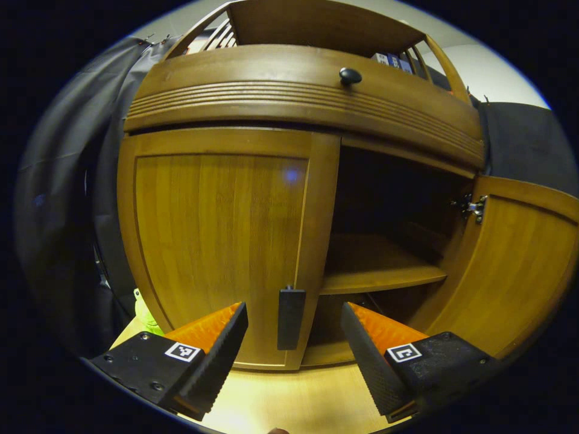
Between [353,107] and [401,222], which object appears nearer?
[353,107]

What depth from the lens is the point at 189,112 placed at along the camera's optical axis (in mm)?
157

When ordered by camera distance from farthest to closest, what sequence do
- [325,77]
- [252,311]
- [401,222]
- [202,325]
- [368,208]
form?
[368,208] → [401,222] → [252,311] → [325,77] → [202,325]

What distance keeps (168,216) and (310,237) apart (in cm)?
16.6

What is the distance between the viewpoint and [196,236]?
202mm

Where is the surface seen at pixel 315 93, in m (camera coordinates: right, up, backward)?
(0.025, 0.145, -0.160)

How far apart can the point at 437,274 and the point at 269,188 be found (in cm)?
32.3

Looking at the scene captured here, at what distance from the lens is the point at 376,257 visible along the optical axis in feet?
1.096

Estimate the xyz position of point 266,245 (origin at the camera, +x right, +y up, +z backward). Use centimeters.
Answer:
(-2.6, -3.5, -21.0)

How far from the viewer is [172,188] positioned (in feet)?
0.604

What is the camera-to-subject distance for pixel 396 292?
0.408m

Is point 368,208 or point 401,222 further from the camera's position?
point 368,208

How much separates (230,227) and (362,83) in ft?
0.782

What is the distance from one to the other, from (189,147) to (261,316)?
26.2 centimetres

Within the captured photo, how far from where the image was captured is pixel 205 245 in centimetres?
20.5

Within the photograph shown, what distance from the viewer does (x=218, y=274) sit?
217 mm

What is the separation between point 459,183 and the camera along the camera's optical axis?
9.21 inches

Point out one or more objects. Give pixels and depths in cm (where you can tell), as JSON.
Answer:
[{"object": "shelf", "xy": [375, 271], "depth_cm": 27.6}, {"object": "round black knob", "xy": [350, 76], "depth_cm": 14.6}, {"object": "dark handle", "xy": [291, 317]}, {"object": "wooden shoe cabinet", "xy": [297, 102], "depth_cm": 16.2}]
